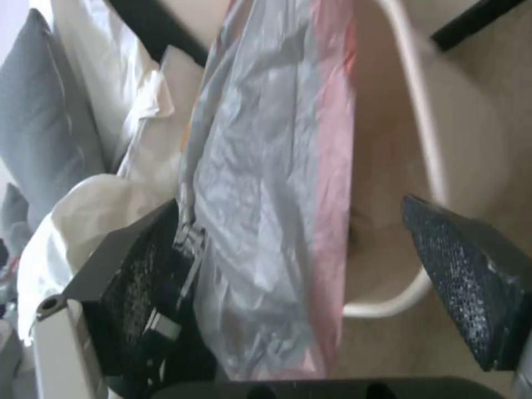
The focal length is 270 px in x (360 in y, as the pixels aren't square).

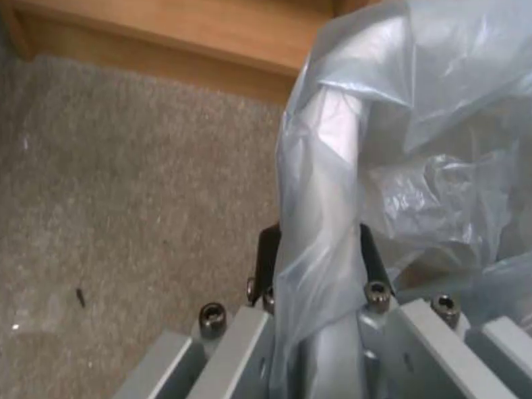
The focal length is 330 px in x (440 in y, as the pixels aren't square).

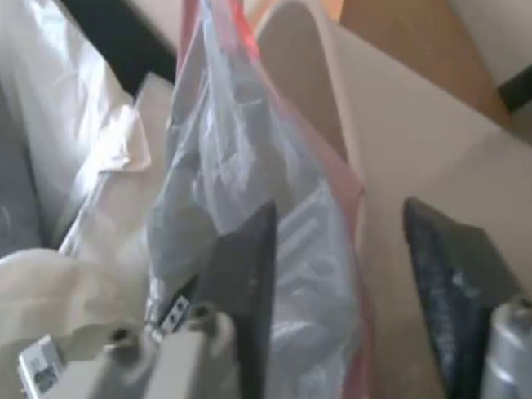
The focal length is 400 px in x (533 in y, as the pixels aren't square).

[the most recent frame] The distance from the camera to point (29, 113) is 0.752 m.
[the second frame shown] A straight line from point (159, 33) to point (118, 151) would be 0.112 m long.
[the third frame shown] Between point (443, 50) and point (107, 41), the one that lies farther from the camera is point (107, 41).
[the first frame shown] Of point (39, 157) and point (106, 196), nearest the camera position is point (106, 196).
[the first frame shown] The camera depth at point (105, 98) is 0.508 m.
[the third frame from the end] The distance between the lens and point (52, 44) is 0.450 m.
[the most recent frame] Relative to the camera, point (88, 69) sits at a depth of 0.758 m.
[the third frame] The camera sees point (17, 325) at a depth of 0.366 m.
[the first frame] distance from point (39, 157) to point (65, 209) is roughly 0.185 m
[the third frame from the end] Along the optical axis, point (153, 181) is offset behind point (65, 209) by 0.156 m.
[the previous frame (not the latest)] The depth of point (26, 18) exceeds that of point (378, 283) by 0.271 m.
